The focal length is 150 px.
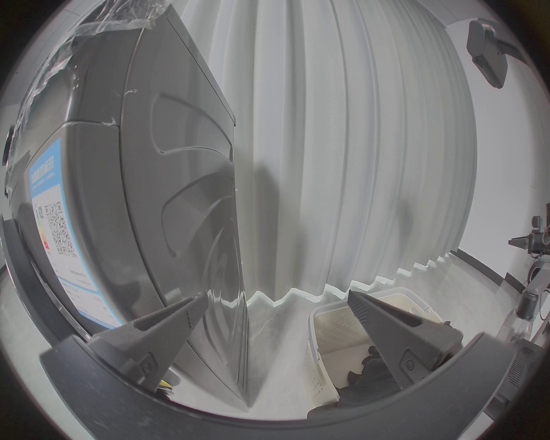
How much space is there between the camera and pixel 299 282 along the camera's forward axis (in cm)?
81.1

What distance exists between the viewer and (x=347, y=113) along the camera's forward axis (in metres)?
0.479

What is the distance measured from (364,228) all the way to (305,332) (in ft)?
1.860

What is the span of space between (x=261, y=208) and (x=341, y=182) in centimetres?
34.5

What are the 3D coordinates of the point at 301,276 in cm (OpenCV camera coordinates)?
(14.8, 31.3, 79.1)

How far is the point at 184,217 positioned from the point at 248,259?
22.92 inches

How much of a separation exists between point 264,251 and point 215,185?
1.651 feet

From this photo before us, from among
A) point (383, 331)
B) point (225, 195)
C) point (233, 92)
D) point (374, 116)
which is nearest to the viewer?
point (383, 331)

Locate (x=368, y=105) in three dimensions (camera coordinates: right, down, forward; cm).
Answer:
(41.5, -50.4, 48.8)

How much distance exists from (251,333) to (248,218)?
0.533 meters

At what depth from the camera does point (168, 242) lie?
100 millimetres

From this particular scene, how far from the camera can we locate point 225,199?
0.944ft

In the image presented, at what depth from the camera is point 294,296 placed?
2.654ft

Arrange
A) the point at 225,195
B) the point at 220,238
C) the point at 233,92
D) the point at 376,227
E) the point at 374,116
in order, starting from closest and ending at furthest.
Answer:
the point at 220,238
the point at 225,195
the point at 233,92
the point at 374,116
the point at 376,227

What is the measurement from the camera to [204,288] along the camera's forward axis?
0.163 meters

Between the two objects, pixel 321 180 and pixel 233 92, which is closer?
pixel 233 92

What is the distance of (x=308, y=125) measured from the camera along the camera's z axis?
0.558m

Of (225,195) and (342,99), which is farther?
(342,99)

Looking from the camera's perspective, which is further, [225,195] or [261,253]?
[261,253]

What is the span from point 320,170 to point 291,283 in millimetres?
608

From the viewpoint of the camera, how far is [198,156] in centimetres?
14.9

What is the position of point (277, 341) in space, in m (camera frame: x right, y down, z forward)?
(0.013, 0.538, 0.546)

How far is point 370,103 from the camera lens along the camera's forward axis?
478 millimetres
